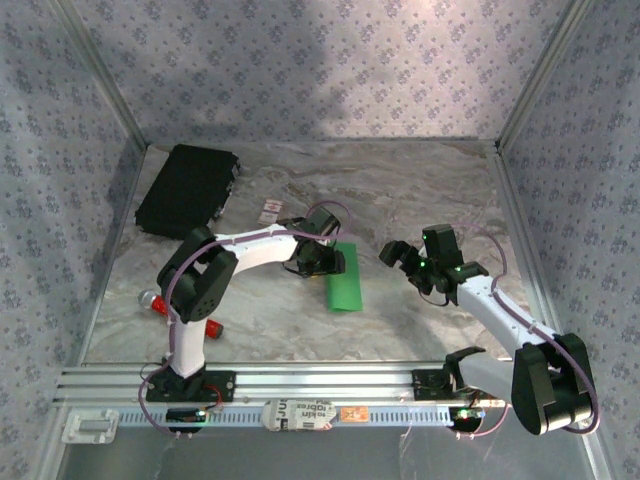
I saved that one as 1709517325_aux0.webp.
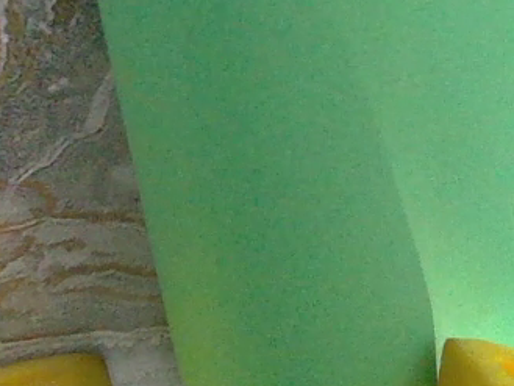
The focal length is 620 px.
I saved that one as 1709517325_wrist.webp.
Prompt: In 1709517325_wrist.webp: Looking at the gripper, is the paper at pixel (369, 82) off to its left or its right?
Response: Right.

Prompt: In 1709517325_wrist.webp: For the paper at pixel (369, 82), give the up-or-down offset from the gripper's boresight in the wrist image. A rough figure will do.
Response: 4 centimetres up.

